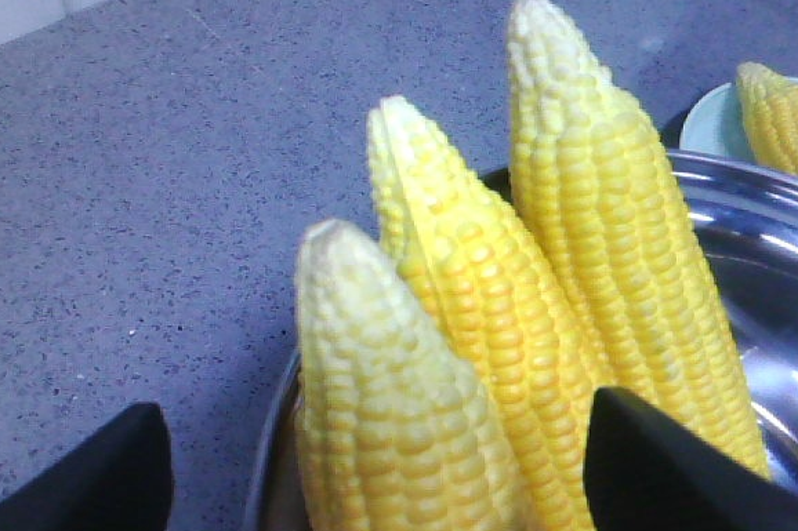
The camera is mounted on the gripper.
Would a leftward sideways sweep of the gripper, in the camera's view, be the direction that could clip the corn at [786, 122]? Answer in JSON.
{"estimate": "no"}
Is the white plate at [713, 128] neither right of the centre nor in the exact middle of the photo? Answer in JSON.
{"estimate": "no"}
If the hand sits mid-frame, which side of it, right or left, has more room to spare because of the corn at [786, 122]? Answer in JSON.
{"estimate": "left"}
If the camera pans steadily, which direction, left or right, keeps the white plate at [713, 128] in view the longest? Answer in JSON.
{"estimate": "right"}
